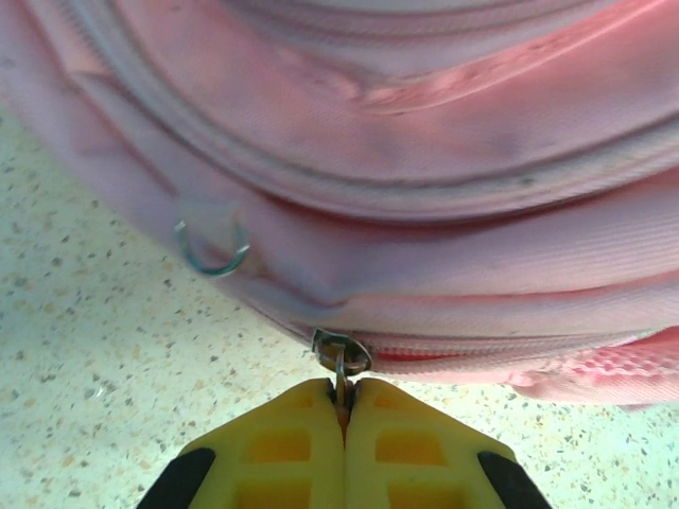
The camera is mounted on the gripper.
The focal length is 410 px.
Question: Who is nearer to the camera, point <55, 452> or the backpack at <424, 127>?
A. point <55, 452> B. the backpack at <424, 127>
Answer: B

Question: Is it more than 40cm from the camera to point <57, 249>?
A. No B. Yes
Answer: A

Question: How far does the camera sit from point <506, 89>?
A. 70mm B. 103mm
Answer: B

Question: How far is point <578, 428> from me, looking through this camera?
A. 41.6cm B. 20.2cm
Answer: B

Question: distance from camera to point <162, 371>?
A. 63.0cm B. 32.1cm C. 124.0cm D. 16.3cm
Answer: D

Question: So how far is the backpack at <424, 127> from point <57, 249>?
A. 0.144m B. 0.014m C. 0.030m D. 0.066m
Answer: A

